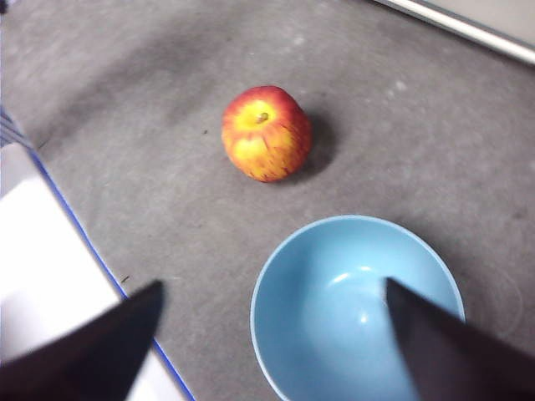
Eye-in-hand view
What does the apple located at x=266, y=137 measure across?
Around 6.9 centimetres
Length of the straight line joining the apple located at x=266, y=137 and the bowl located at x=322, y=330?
Around 14.6 centimetres
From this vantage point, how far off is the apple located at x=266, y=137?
Around 28.0 centimetres
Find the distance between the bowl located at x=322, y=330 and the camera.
Around 26.8 centimetres
